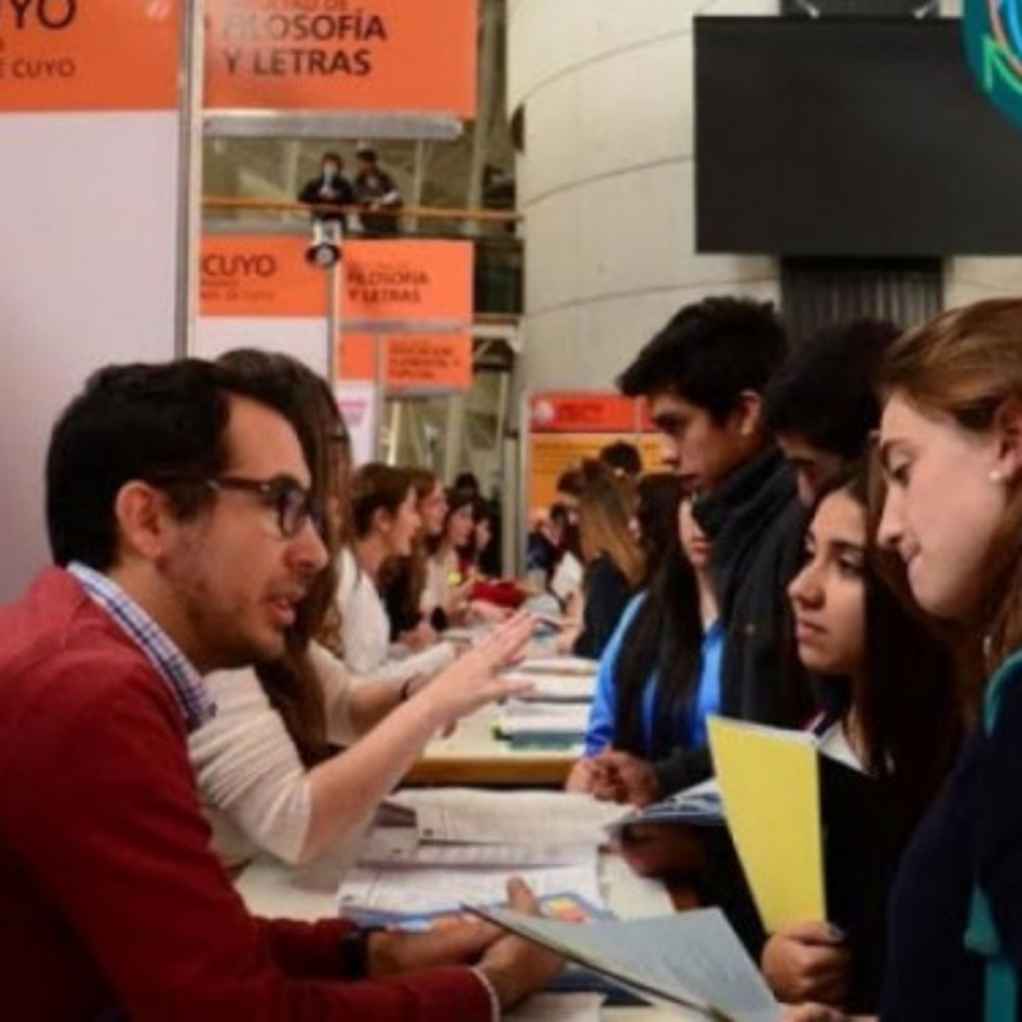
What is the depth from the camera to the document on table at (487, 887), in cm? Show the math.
Edge pixels: (338, 891), (601, 889)
Physical size across the line of sight ≈ 35.5 cm
Apparent size = √((601 − 338)² + (891 − 889)²) = 263 px
Focal length ≈ 1590 px
Depth = focal length × physical size / apparent size = 1590 × 35.5 / 263 = 214.6 cm
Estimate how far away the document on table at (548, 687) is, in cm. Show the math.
Edge pixels: (510, 676), (595, 681)
Physical size across the line of sight ≈ 26.2 cm
Apparent size = √((595 − 510)² + (681 − 676)²) = 85 px
Depth = focal length × physical size / apparent size = 1590 × 26.2 / 85 = 490.1 cm
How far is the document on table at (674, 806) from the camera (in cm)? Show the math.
Edge pixels: (617, 824), (725, 823)
Physical size across the line of sight ≈ 14.3 cm
Apparent size = √((725 − 617)² + (824 − 823)²) = 108 px
Depth = focal length × physical size / apparent size = 1590 × 14.3 / 108 = 210.5 cm
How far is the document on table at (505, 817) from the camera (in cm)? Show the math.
Edge pixels: (383, 804), (627, 811)
Physical size across the line of sight ≈ 40.7 cm
Apparent size = √((627 − 383)² + (811 − 804)²) = 244 px
Depth = focal length × physical size / apparent size = 1590 × 40.7 / 244 = 265.2 cm
